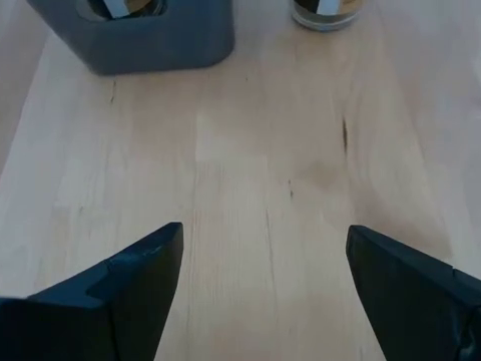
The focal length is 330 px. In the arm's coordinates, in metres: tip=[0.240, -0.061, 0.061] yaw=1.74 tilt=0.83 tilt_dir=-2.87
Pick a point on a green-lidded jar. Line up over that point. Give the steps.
Green-lidded jar: pixel (324, 15)
Going straight down, the gripper lands at: (264, 281)
Gap right in the picture: about 0.052 m
Gap up in the picture: about 0.178 m
Picture right, in the arm's axes = (cos(yaw), sin(yaw)) = (cos(1.74), sin(1.74)) = (-0.168, 0.986)
Picture up, in the arm's axes = (-sin(yaw), cos(yaw)) = (-0.986, -0.168)
Move = gap right * picture right + gap up * picture up = 0.052 * (-0.168, 0.986) + 0.178 * (-0.986, -0.168) = (-0.184, 0.021) m
Target = tip + move = (0.240, -0.061) + (-0.184, 0.021) = (0.056, -0.040) m
Length of the move = sqrt((-0.184)^2 + 0.021^2) = 0.185 m
Lined up before moving (within 0.02 m)? 0.185 >= 0.02, so no
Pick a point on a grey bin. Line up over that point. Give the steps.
Grey bin: pixel (181, 39)
Going straight down, the gripper lands at: (264, 281)
Gap right in the picture: about -0.046 m
Gap up in the picture: about 0.150 m
Picture right, in the arm's axes = (cos(yaw), sin(yaw)) = (cos(1.74), sin(1.74)) = (-0.168, 0.986)
Picture up, in the arm's axes = (-sin(yaw), cos(yaw)) = (-0.986, -0.168)
Move = gap right * picture right + gap up * picture up = -0.046 * (-0.168, 0.986) + 0.150 * (-0.986, -0.168) = (-0.140, -0.071) m
Target = tip + move = (0.240, -0.061) + (-0.140, -0.071) = (0.100, -0.132) m
Length of the move = sqrt((-0.140)^2 + (-0.071)^2) = 0.157 m
Lined up before moving (within 0.02 m)? 0.157 >= 0.02, so no
